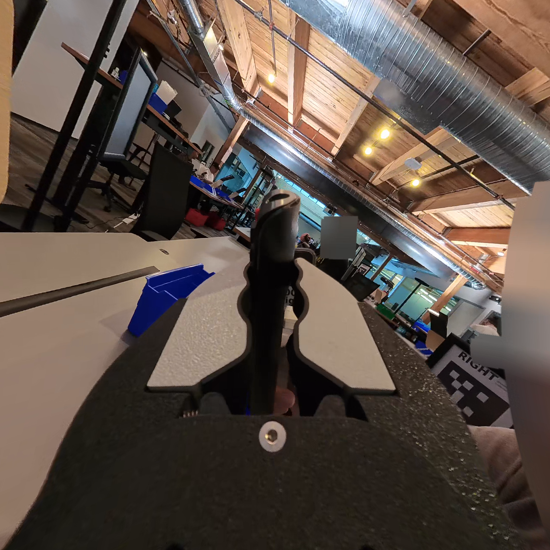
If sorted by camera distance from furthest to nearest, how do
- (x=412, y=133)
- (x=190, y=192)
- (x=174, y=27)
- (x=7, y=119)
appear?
(x=174, y=27), (x=190, y=192), (x=412, y=133), (x=7, y=119)

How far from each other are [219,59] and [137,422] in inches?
231.09

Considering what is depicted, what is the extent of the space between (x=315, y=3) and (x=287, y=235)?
9.312 ft

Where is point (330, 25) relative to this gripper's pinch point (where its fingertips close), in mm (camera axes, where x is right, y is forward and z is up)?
(475, 1820, 2113)

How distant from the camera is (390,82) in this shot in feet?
6.87

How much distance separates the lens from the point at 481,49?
226.4 cm

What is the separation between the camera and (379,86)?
2.21 metres

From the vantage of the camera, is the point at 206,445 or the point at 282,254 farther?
the point at 282,254

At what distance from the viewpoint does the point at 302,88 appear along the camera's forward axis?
4561 mm

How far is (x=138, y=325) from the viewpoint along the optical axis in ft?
1.24

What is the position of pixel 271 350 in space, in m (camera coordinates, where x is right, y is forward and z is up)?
(-0.002, 0.134, -0.044)

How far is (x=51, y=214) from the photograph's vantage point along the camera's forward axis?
188.6 centimetres

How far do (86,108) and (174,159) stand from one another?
4717mm

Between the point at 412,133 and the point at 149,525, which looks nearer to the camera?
the point at 149,525

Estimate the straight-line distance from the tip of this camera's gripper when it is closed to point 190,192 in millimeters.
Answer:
4632

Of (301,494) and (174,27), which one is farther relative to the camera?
(174,27)

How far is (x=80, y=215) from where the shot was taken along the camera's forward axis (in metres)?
2.07

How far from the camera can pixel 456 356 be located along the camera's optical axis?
0.69m

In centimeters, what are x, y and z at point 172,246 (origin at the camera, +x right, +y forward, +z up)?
(-41.9, 94.2, 11.8)

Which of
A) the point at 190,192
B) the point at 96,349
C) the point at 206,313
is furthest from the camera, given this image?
the point at 190,192

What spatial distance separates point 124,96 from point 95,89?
17.152ft

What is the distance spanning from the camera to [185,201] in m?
1.54

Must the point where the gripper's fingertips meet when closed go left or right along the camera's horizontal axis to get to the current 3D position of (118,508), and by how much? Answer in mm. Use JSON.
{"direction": "left", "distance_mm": 26}

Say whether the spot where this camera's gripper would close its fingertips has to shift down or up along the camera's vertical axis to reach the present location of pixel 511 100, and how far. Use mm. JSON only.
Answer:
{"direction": "up", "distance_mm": 1380}

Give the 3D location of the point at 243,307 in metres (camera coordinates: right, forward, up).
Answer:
(-0.013, 0.095, -0.013)

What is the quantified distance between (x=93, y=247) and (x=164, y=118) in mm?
2055

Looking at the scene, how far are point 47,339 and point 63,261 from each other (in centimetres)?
20.4
